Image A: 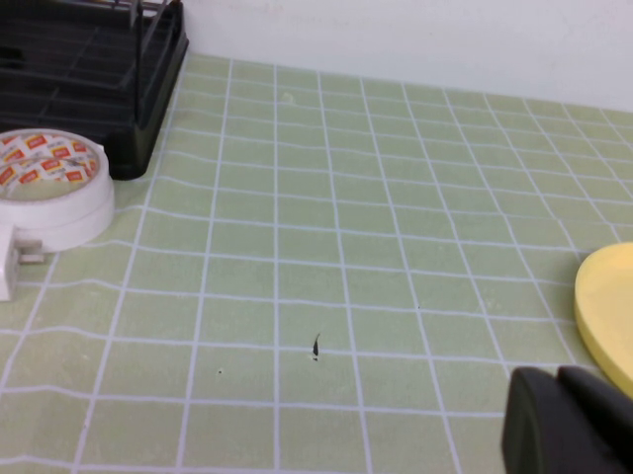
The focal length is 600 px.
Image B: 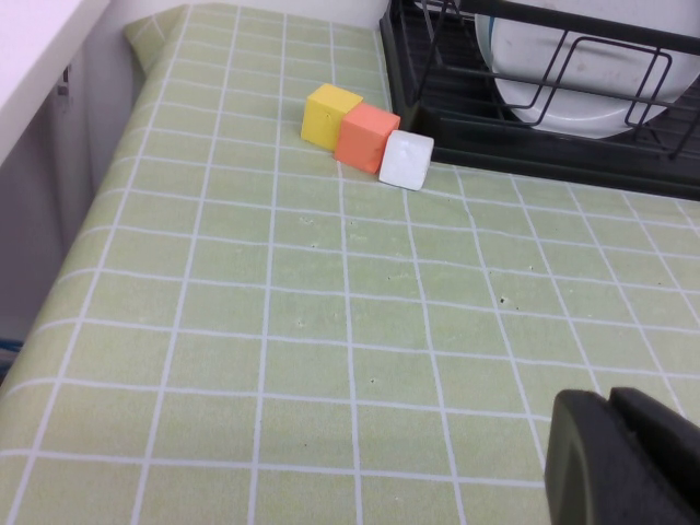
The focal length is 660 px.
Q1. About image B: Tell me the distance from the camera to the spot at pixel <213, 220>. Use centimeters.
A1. 43.3

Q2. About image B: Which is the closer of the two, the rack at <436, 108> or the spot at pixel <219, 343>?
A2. spot at pixel <219, 343>

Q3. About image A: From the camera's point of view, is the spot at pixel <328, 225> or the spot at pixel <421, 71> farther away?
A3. spot at pixel <421, 71>

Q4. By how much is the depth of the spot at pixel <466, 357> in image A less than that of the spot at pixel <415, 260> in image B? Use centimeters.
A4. 6.9

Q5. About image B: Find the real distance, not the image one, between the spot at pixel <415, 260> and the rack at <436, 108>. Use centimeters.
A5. 15.2

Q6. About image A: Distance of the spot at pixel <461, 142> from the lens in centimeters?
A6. 56.0

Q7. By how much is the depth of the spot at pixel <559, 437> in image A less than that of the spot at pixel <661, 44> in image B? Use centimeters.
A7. 39.4

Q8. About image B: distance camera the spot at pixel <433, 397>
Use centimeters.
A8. 35.4

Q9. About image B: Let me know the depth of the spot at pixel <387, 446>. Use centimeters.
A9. 32.6

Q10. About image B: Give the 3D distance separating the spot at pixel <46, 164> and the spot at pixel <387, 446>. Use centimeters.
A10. 60.5

